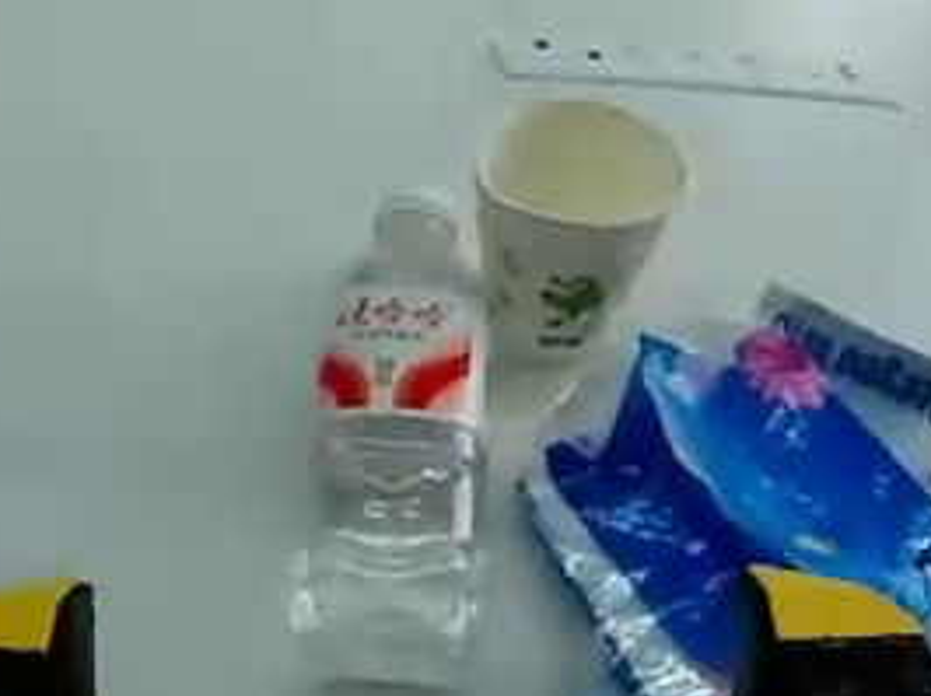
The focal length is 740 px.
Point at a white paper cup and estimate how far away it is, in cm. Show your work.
Location: (582, 183)
Opposite edges: (479, 187), (635, 273)
Apparent size = sqrt((635 - 479)^2 + (273 - 187)^2) = 178 px
Physical size ≈ 5.8 cm
Distance from the camera = focal length * physical size / apparent size = 740 * 5.8 / 178 = 24.1 cm
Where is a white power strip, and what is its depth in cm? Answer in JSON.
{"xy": [551, 57], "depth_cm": 43.6}
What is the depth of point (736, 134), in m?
0.392
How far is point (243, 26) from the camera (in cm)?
45.8
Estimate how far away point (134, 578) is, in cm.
21.3
